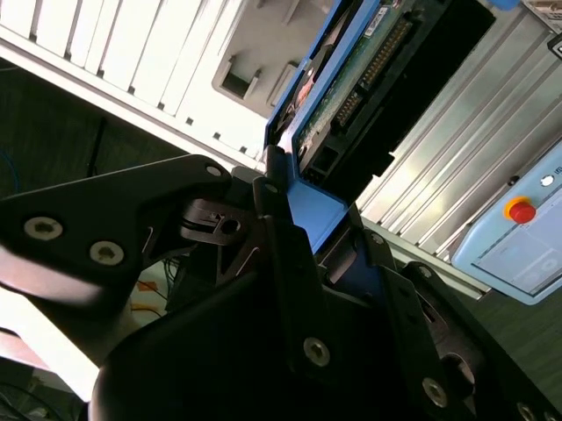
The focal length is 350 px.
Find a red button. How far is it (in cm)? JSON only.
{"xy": [520, 211], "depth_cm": 45.7}
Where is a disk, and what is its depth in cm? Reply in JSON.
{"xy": [347, 83], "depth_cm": 13.2}
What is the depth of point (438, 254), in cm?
57.1
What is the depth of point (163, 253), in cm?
10.1
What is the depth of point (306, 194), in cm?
13.3
